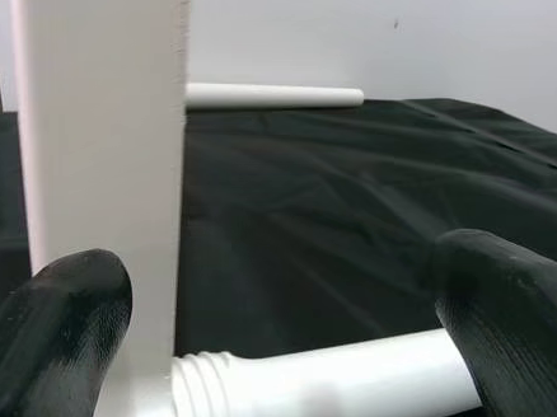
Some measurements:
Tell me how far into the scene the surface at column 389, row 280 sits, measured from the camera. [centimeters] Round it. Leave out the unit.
30
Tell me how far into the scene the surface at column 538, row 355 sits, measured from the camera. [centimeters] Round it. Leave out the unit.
7
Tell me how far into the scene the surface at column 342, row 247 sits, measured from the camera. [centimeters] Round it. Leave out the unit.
33
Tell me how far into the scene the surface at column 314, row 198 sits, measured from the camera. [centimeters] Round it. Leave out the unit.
39
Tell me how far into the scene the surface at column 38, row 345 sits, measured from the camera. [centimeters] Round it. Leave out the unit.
6
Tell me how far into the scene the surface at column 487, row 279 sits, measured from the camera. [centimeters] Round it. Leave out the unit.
9
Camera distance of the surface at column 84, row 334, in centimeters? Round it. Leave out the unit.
7
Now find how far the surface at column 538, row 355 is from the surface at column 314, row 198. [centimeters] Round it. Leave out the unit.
32
